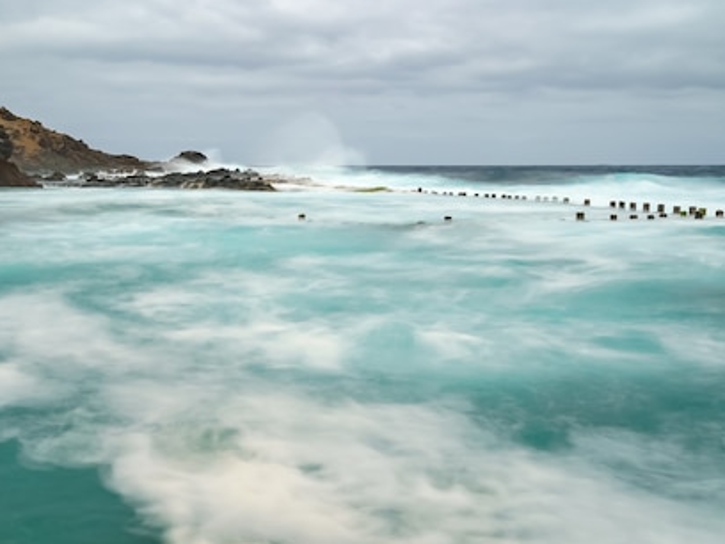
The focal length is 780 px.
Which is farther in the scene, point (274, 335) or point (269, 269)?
point (269, 269)

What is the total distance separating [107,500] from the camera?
534 centimetres

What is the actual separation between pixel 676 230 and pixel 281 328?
63.5ft

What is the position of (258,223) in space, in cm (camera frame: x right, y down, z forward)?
(-379, -178, 2827)

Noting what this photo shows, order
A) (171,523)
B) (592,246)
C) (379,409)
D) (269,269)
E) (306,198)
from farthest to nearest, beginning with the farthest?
(306,198)
(592,246)
(269,269)
(379,409)
(171,523)

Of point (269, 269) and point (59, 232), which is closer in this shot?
point (269, 269)

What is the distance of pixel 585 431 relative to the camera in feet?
22.9

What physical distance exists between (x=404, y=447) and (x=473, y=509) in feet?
3.81

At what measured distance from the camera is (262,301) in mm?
13118

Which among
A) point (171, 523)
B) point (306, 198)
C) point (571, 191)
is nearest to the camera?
point (171, 523)

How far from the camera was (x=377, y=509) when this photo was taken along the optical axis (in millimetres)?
5384

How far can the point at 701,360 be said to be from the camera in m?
9.47

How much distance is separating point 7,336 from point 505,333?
6.65 m

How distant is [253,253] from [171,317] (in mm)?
8121

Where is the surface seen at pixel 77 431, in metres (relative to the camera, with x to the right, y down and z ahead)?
(-2.47, 1.38, 6.66)

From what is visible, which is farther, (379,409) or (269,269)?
(269,269)

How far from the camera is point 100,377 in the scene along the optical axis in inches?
328

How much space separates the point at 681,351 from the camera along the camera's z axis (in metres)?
9.92

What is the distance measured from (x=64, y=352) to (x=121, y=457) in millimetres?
3746

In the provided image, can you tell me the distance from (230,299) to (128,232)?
41.7ft

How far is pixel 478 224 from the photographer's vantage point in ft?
92.7

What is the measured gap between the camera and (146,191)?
2055 inches

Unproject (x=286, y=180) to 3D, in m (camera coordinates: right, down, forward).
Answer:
(-6.87, -8.30, 70.63)
